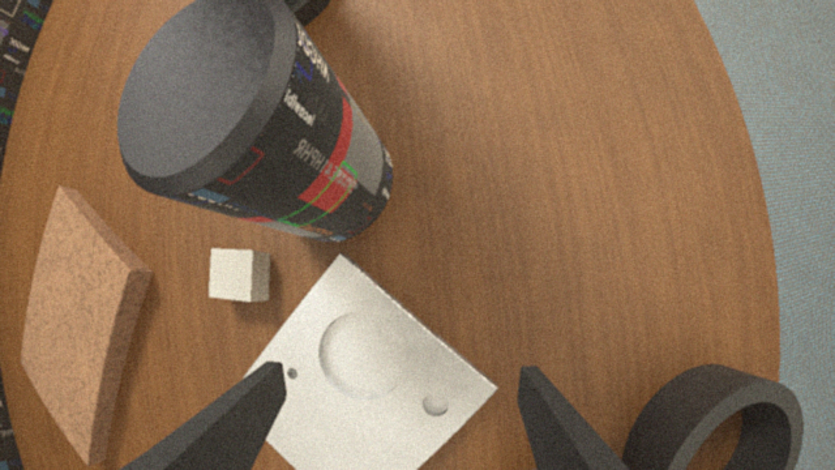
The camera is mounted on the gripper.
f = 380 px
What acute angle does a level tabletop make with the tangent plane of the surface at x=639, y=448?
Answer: Approximately 90°.
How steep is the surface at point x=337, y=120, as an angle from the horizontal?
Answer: Approximately 90°.
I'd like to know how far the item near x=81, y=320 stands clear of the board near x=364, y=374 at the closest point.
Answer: Approximately 98 mm.
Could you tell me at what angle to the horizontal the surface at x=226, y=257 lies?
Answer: Approximately 0°.
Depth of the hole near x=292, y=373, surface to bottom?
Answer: Approximately 5 mm.
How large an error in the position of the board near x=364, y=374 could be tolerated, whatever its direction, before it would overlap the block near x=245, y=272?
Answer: Approximately 19 mm.
